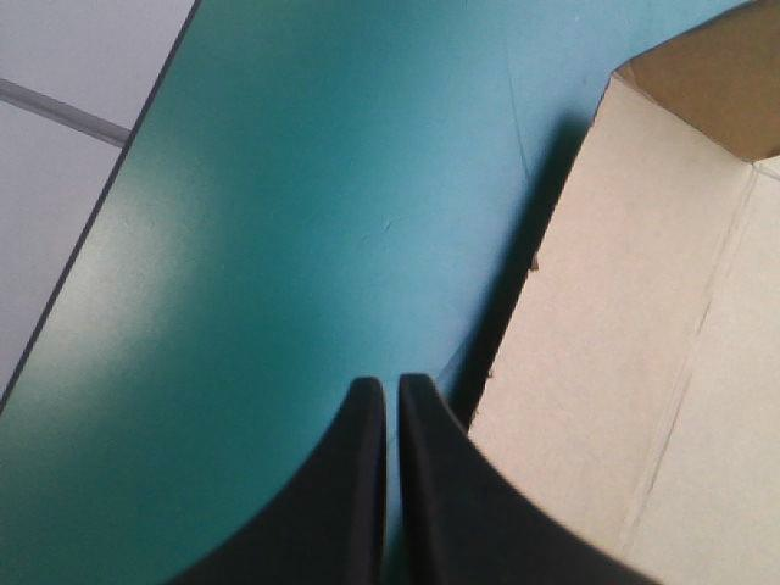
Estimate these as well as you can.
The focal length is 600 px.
How far in front of the tool tip does the box near [629, 408] sit along the gripper's axis, ignoring sideways offset? (Unit: cm) Roughly is fine. Don't use digits.
fifteen centimetres
Which way should the end effector shift to line up with the box near [629, 408], left or right?
right
